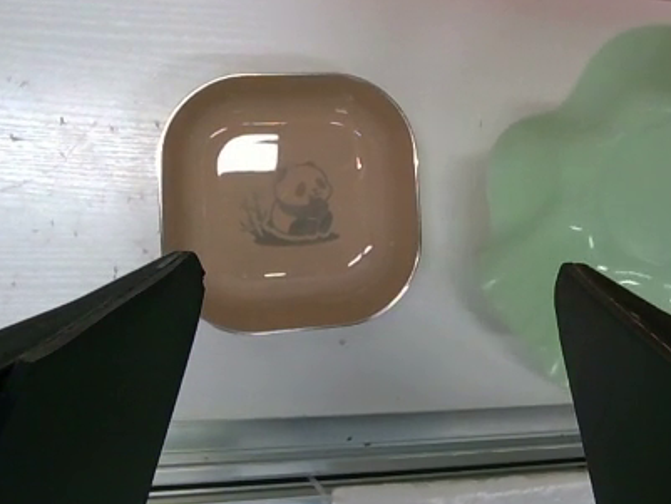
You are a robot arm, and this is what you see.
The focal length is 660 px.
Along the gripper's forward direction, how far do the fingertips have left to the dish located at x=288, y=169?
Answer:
18.2 cm
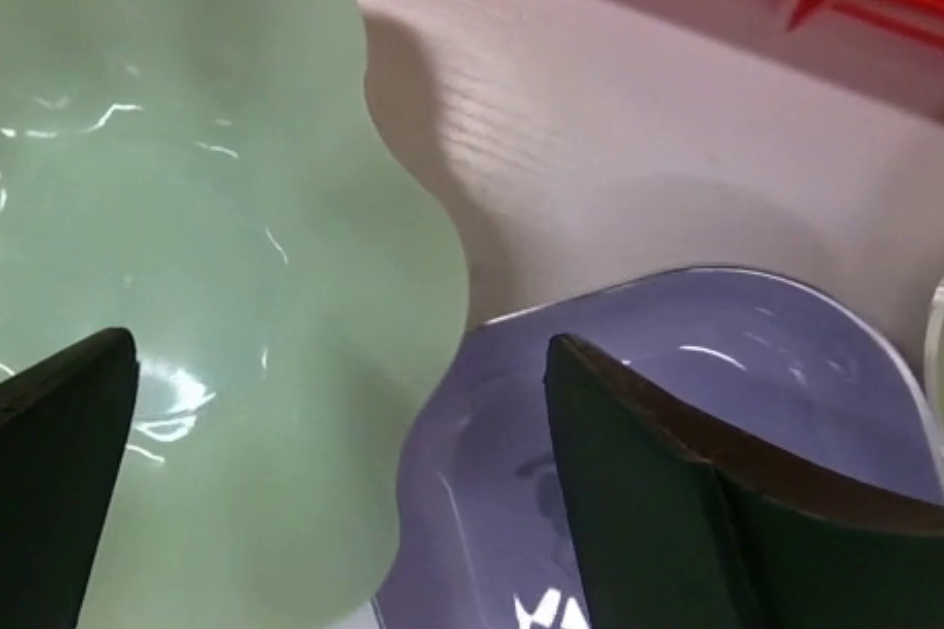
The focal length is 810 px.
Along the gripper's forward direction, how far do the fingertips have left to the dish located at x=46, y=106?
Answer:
12.6 cm
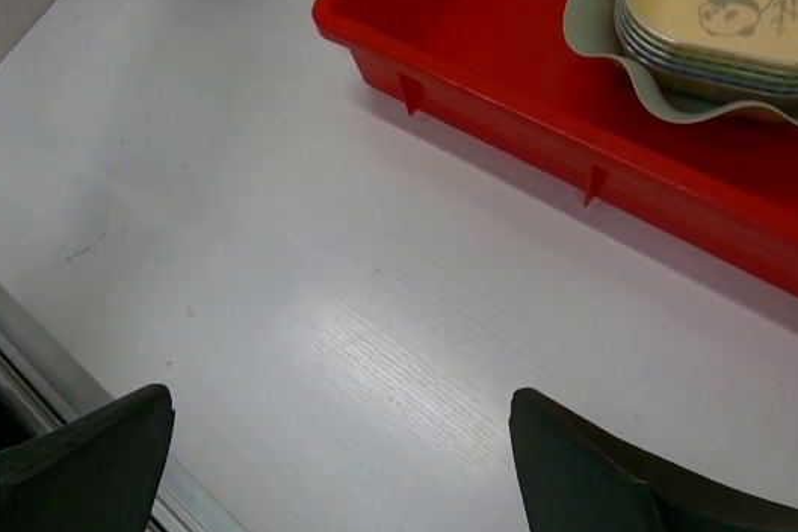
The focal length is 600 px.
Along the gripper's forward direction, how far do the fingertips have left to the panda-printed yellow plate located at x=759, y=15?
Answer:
29.0 cm
